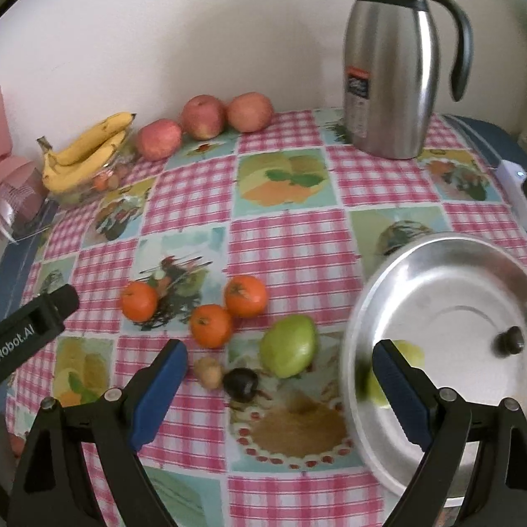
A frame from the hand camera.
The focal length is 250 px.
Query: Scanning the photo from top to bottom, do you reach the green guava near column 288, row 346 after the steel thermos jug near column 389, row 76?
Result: yes
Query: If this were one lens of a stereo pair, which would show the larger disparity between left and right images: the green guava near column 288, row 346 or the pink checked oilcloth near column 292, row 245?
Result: the green guava
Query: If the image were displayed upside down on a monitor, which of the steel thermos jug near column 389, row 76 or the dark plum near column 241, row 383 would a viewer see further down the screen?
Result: the steel thermos jug
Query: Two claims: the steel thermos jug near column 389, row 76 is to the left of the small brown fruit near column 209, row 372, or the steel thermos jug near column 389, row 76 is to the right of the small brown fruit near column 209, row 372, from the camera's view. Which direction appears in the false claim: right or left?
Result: left
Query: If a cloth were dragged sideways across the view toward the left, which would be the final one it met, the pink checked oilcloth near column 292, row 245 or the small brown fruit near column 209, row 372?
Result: the small brown fruit
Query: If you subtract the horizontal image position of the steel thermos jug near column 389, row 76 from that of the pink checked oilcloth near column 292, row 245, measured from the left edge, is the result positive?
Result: no
